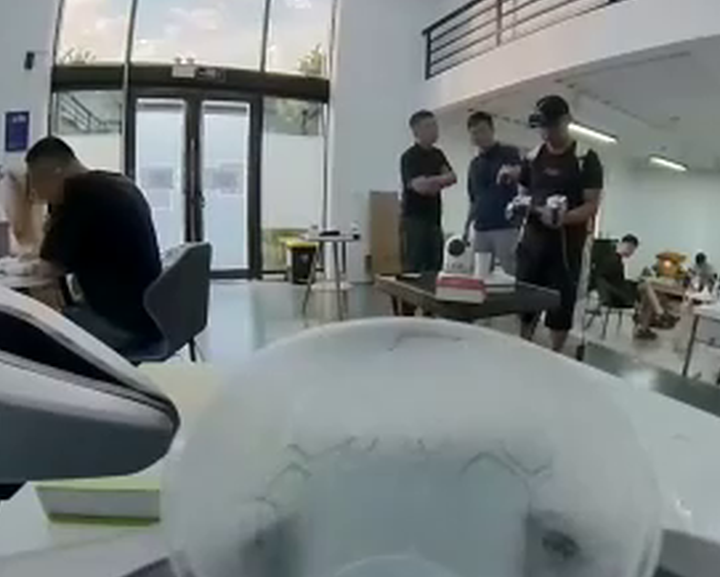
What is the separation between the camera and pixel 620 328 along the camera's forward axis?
4.300 meters

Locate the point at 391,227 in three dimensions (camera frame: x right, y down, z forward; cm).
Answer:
(43.7, -85.6, 555.3)

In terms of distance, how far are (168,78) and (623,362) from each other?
601.7cm

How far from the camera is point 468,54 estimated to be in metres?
4.574

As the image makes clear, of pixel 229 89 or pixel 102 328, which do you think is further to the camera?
pixel 229 89

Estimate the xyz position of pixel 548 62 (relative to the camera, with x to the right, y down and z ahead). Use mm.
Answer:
(1703, -2149, 3258)

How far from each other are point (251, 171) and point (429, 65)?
114.97 inches

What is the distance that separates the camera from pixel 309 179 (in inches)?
219.41

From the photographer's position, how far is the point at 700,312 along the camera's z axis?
2.193 metres

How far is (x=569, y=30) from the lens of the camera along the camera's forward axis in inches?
117.68

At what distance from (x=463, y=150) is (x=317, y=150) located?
6.944 feet

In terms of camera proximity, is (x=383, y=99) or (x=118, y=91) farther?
(x=383, y=99)

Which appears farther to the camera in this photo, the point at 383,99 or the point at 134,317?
the point at 383,99

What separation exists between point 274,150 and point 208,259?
413.9 centimetres

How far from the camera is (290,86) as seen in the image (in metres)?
5.199

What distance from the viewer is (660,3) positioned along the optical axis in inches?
84.87

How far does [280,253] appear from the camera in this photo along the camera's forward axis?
5643mm

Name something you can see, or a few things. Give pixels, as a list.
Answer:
- cup [410, 501]
